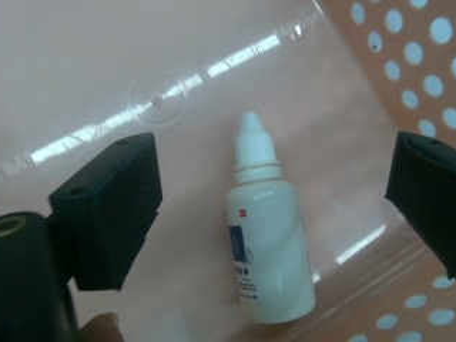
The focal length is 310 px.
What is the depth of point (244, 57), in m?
0.153
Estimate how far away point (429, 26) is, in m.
0.109
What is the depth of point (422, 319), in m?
0.117
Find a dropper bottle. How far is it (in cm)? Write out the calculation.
Location: (268, 228)
Edge pixels: (246, 113), (281, 322)
Apparent size = √((281 - 246)² + (322 - 113)²) = 212 px
Physical size ≈ 8.4 cm
Depth = focal length · physical size / apparent size = 310 · 8.4 / 212 = 12.3 cm
